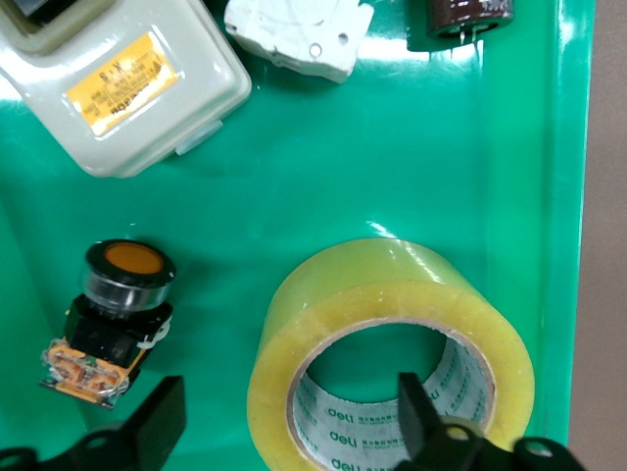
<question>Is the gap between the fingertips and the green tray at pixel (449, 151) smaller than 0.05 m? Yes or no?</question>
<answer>no</answer>
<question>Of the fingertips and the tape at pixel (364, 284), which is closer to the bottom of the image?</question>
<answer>The fingertips are closer to the bottom edge than the tape at pixel (364, 284).</answer>
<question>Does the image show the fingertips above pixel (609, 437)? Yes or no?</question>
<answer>Yes.</answer>
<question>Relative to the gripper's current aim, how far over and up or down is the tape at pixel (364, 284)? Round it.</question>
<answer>Move 0.03 m right and 0.05 m up to align with the tape at pixel (364, 284).</answer>
